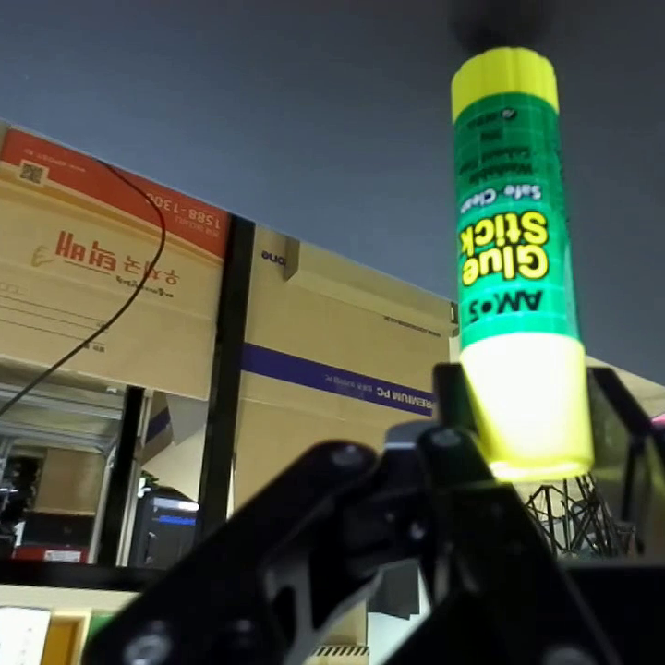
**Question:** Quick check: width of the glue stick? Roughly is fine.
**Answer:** The glue stick measures 3 cm across.

